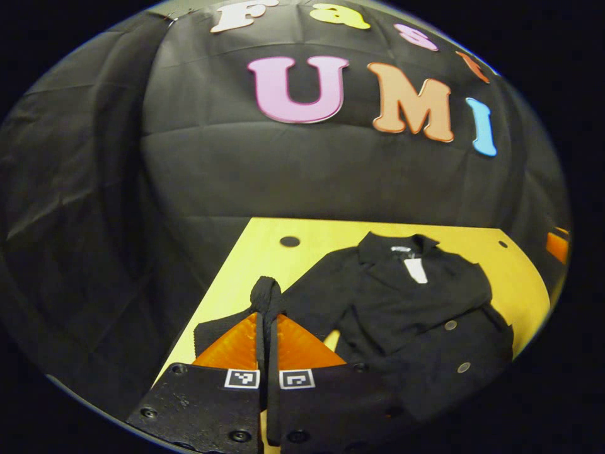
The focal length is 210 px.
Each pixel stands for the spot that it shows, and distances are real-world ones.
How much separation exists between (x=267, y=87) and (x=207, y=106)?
0.206m

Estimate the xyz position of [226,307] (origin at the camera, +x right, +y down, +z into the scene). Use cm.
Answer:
(-11.8, 14.9, 28.2)

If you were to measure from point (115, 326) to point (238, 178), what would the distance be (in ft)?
2.075

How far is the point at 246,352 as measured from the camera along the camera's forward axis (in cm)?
7.8

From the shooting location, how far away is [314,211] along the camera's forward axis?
655mm

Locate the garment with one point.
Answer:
(402, 309)

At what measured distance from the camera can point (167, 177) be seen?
56.7 cm

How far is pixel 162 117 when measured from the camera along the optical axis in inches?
18.48

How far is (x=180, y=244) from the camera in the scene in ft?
2.263

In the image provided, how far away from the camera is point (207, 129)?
1.701 feet

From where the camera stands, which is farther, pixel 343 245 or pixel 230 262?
pixel 343 245

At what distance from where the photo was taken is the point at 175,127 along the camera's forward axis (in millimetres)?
496

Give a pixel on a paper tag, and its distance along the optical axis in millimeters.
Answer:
(416, 270), 355 millimeters

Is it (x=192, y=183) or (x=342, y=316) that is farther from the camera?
(x=192, y=183)

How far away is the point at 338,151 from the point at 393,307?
499 millimetres

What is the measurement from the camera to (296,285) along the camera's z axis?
33.6 cm

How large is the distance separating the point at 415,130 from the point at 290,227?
1.782ft

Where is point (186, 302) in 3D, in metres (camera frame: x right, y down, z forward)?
(-0.459, 0.354, 0.660)

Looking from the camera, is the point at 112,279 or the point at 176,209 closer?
the point at 112,279
